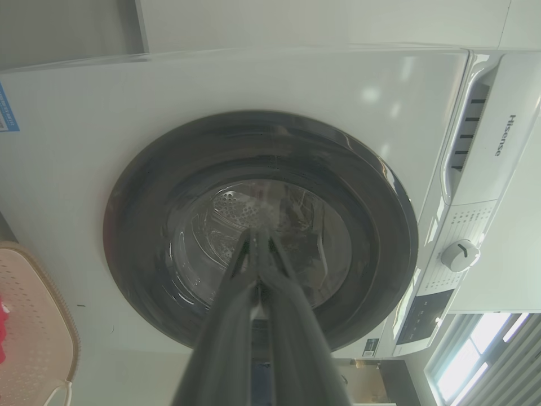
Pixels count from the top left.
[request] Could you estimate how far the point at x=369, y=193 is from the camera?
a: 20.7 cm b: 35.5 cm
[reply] b
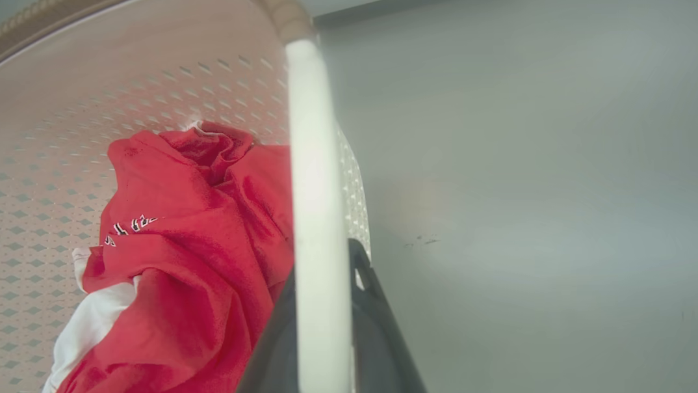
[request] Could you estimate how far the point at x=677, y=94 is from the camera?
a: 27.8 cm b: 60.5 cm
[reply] a
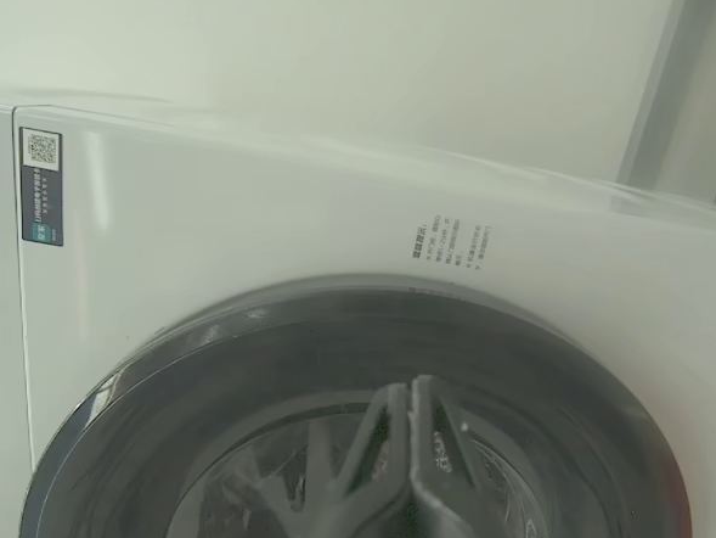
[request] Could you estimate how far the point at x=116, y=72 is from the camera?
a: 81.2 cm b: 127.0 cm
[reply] a
